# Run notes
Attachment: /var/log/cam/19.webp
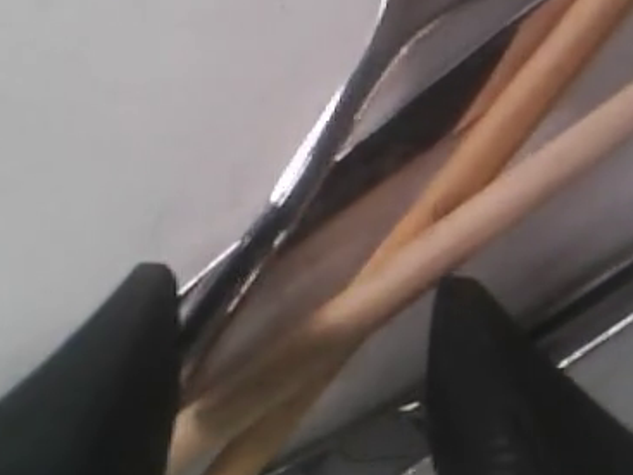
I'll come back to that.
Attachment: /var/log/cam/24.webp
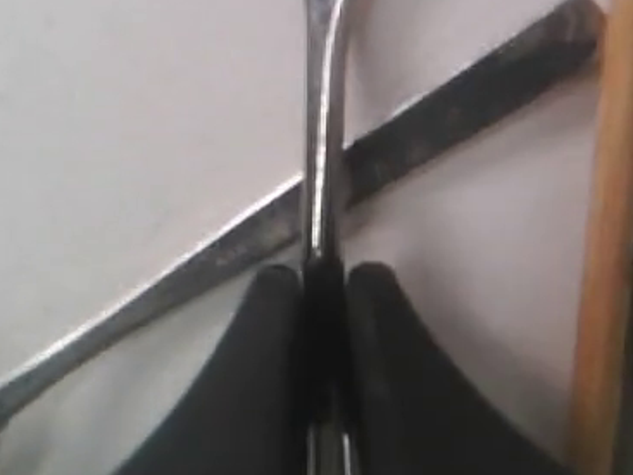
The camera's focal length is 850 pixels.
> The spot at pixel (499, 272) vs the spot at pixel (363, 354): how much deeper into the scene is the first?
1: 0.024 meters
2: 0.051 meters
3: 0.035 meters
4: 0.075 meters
1
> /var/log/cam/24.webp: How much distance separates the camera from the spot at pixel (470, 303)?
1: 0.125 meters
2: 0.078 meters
1
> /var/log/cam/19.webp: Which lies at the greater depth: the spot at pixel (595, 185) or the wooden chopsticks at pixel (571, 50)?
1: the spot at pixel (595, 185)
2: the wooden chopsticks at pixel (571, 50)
1
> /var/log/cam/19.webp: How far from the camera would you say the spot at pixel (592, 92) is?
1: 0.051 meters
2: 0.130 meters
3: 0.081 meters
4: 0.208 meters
2
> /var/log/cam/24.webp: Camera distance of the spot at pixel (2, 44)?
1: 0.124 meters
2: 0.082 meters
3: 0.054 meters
1
